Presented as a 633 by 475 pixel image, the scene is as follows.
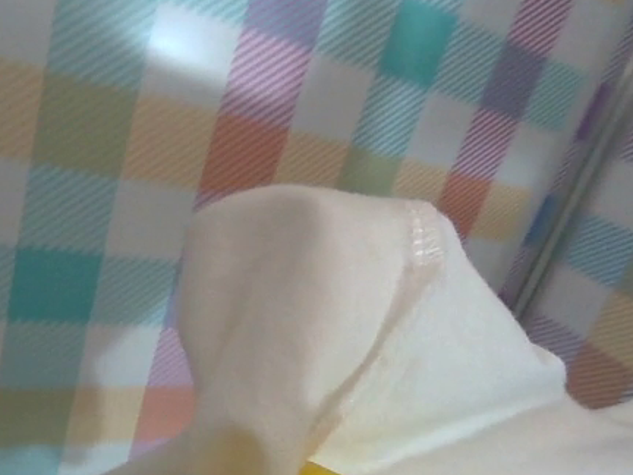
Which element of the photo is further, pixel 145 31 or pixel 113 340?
pixel 113 340

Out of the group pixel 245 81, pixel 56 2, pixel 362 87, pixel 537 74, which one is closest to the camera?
pixel 56 2

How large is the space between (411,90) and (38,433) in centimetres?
60.8

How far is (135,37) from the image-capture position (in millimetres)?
536

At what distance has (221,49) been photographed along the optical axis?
58.2cm

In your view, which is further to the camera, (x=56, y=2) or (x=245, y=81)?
(x=245, y=81)

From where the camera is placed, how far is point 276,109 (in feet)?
2.095

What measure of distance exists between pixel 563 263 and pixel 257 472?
96.8cm

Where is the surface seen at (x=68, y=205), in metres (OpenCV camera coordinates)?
(-0.251, -0.032, 0.564)

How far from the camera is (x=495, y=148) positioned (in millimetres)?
832

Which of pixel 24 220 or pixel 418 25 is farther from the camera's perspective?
pixel 418 25

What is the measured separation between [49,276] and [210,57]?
280mm

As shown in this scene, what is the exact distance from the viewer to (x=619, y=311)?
2.869 feet

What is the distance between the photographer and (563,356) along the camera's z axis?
0.932 m

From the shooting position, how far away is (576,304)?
927mm

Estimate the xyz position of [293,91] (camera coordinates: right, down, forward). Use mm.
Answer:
(-26, -159, 641)

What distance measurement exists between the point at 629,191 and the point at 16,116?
0.822 metres

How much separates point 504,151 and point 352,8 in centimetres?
33.1

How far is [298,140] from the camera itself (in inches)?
26.30

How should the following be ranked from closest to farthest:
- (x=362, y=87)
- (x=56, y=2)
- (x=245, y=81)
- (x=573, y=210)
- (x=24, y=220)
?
(x=56, y=2) < (x=24, y=220) < (x=245, y=81) < (x=362, y=87) < (x=573, y=210)

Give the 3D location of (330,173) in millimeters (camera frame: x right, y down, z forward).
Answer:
(16, -76, 709)

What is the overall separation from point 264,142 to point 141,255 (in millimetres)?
186

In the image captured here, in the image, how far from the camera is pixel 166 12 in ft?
1.777
